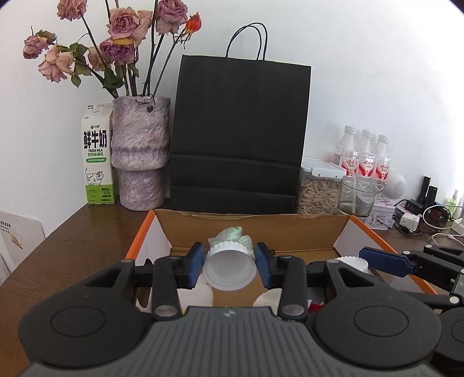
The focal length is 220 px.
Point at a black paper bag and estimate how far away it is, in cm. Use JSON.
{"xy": [241, 136], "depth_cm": 40.1}
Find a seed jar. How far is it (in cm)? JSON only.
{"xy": [317, 186], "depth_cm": 43.5}
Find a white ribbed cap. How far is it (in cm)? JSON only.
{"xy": [229, 270], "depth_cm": 15.2}
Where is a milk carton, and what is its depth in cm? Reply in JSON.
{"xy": [97, 157], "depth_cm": 41.6}
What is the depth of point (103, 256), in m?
0.288
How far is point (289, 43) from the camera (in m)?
0.423
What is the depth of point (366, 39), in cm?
40.4
